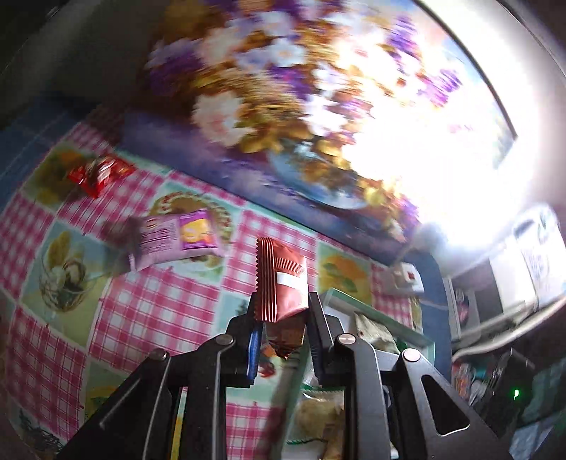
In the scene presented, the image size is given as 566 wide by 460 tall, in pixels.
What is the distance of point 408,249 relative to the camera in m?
0.377

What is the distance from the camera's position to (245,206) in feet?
1.017

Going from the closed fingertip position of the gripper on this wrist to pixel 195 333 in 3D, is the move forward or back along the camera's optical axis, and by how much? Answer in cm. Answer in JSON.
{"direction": "forward", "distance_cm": 6.9}

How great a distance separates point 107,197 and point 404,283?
1.570ft

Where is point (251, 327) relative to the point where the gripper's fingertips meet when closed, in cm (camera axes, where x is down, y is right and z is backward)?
(0.1, -1.3, 4.3)

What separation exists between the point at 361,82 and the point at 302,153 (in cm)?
12.6

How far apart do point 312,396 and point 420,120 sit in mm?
381

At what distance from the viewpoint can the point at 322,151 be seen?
26.6 centimetres

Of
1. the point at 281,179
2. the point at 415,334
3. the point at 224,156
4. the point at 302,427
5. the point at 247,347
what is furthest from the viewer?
the point at 415,334

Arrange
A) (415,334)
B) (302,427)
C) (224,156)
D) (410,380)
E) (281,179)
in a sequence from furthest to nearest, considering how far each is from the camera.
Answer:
(415,334), (281,179), (224,156), (302,427), (410,380)

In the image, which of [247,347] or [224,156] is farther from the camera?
[224,156]

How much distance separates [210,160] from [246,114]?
8.1 cm

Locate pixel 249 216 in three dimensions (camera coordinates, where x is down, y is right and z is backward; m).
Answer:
(-0.039, -0.046, -0.305)

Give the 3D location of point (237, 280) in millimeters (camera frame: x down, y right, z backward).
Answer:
(44, -53, -252)

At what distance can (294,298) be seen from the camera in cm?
8.8

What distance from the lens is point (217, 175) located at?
28.9 cm

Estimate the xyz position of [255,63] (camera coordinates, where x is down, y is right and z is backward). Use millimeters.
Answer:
(-211, -31, -190)

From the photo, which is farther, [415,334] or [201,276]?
[415,334]

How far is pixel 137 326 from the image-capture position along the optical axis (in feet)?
0.565

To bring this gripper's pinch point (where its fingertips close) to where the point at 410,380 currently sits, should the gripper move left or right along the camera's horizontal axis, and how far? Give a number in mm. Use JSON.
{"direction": "right", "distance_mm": 41}

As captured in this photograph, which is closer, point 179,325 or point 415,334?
point 179,325

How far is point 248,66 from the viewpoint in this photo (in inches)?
7.57

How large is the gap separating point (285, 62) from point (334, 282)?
0.311 metres

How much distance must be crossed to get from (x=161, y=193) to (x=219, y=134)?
0.110 m

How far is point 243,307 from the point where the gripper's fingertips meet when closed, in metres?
0.123

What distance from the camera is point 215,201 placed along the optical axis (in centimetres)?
28.9

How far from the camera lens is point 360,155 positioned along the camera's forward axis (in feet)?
0.872
